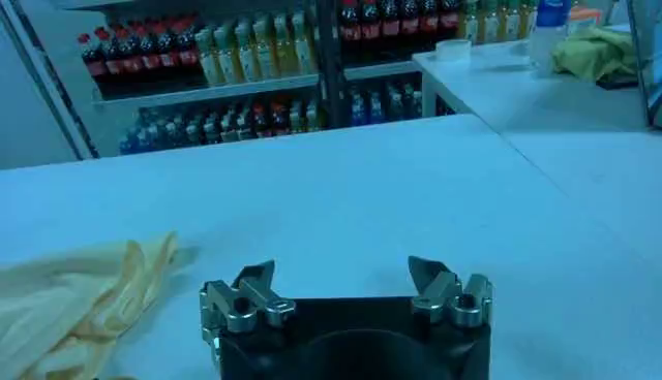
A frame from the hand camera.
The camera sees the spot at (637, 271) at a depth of 0.298 m.
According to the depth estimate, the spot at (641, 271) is 0.298 m from the camera.
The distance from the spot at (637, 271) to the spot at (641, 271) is 0.003 m.
